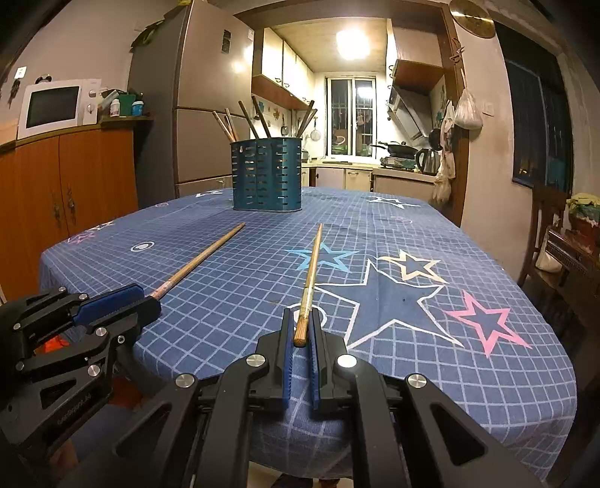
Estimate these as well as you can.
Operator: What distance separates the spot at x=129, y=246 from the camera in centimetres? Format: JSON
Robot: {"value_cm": 26.6}
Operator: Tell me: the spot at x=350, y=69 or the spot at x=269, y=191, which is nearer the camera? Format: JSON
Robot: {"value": "spot at x=269, y=191"}
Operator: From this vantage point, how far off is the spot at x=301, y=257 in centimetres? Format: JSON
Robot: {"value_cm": 22.9}
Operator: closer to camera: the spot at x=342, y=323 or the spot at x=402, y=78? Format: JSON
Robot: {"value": "spot at x=342, y=323"}
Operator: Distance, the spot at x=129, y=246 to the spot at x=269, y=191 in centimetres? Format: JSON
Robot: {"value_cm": 26.4}
